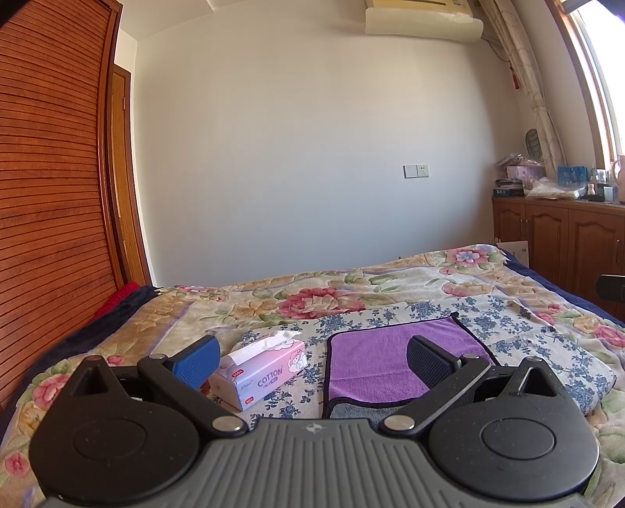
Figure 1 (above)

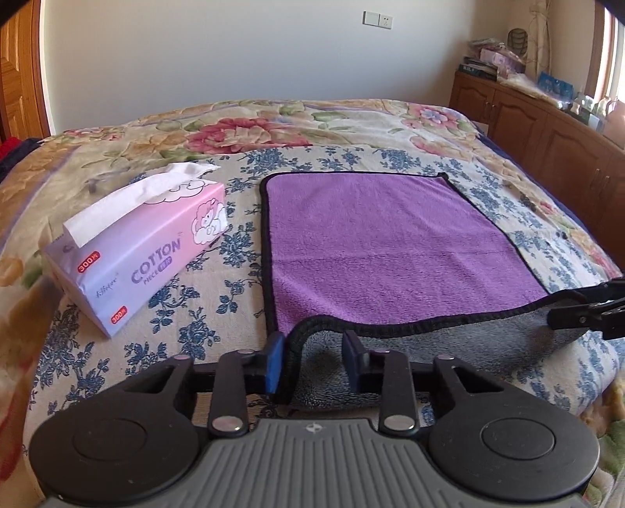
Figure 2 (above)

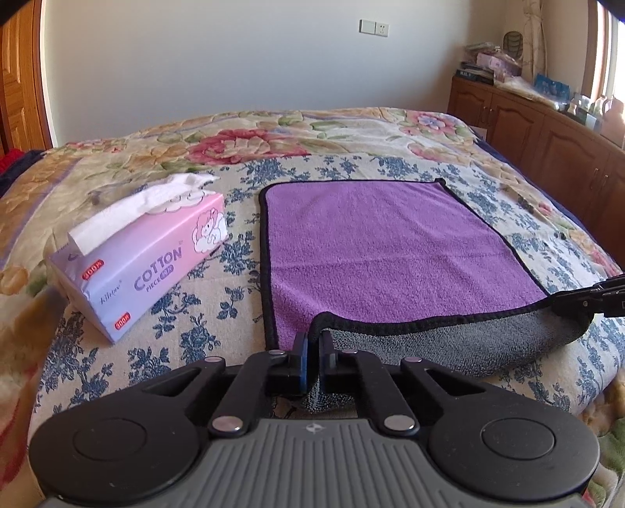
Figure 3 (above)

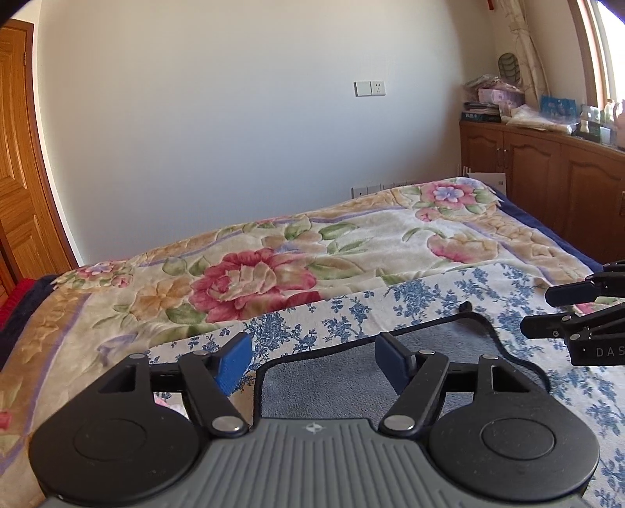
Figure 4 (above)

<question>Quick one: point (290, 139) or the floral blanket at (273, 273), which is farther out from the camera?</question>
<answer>point (290, 139)</answer>
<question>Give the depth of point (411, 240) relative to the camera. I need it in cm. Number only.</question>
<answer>62</answer>
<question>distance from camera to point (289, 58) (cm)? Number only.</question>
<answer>118</answer>
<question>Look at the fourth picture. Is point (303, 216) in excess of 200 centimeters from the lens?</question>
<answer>no</answer>
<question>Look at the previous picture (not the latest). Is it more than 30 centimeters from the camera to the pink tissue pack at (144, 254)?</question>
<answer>no</answer>
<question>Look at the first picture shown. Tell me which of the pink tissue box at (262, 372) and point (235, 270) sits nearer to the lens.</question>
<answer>pink tissue box at (262, 372)</answer>
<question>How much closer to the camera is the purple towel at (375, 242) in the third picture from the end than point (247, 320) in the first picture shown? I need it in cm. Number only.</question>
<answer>54</answer>
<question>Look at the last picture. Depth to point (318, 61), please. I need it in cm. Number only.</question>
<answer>121</answer>
